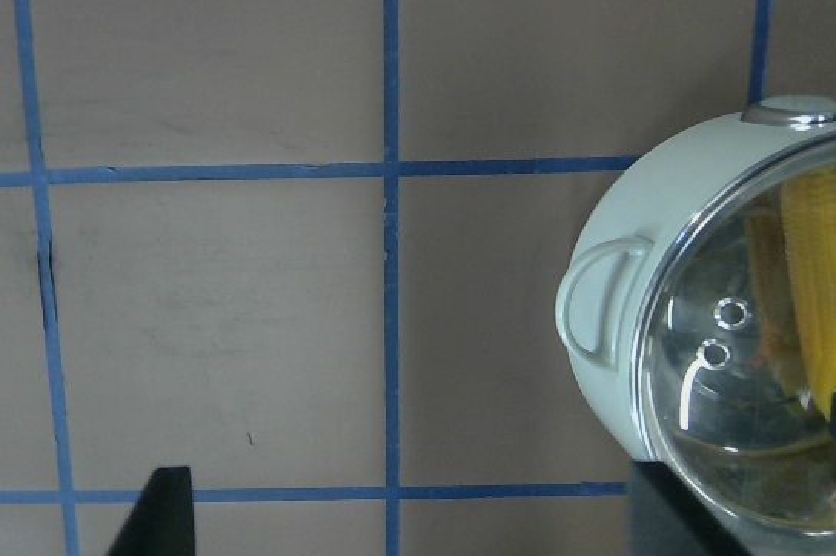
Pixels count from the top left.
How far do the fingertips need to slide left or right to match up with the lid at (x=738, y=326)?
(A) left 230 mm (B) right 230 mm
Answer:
(B)
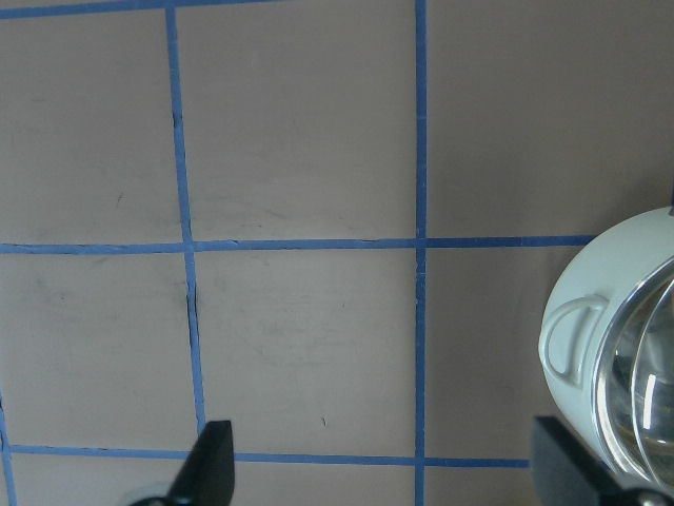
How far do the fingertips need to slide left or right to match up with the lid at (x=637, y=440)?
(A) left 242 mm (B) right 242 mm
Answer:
(B)
